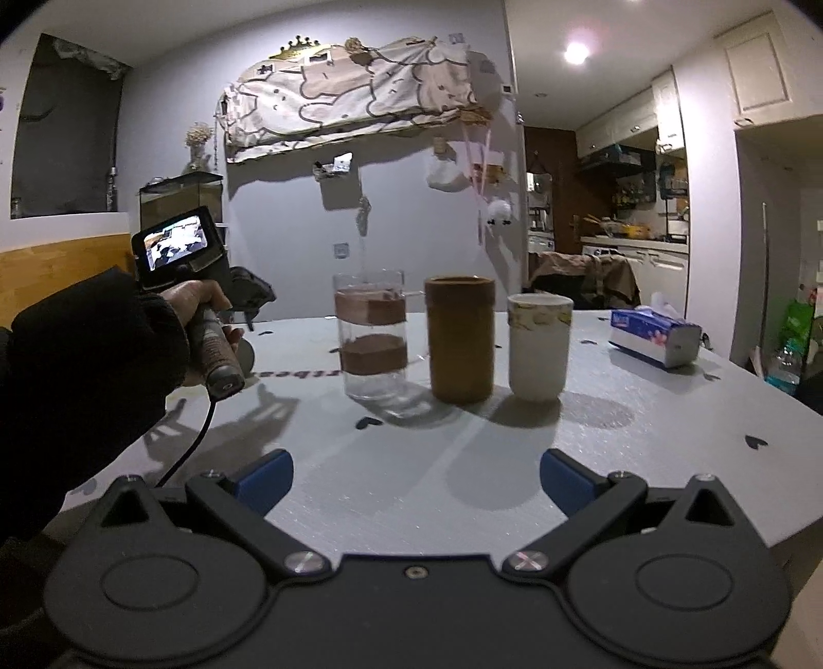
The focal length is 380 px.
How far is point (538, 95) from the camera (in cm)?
213.6
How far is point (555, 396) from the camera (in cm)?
35.9
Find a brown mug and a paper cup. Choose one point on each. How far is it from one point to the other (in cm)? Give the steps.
Brown mug: at (458, 303), depth ~ 35.0 cm
Paper cup: at (538, 317), depth ~ 32.8 cm
Difference in the image plane ~ 7.1 cm
Depth difference = 35.0 - 32.8 = 2.2 cm
Distance = sqrt(difference in the image plane**2 + depth difference**2) = sqrt(7.1**2 + 2.2**2) = 7.4 cm
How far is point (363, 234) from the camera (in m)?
1.314
